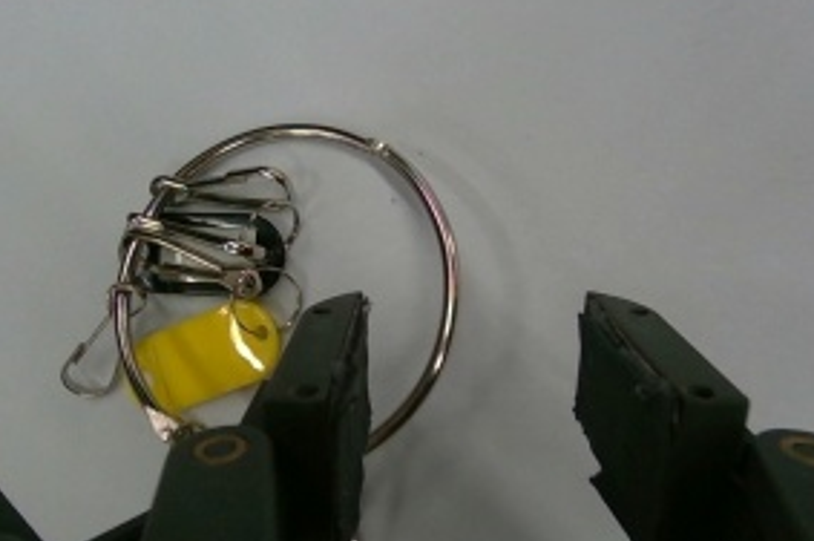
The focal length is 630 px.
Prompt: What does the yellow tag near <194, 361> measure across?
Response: around 2.3 centimeters

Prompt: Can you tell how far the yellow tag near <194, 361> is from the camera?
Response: around 16.5 centimeters

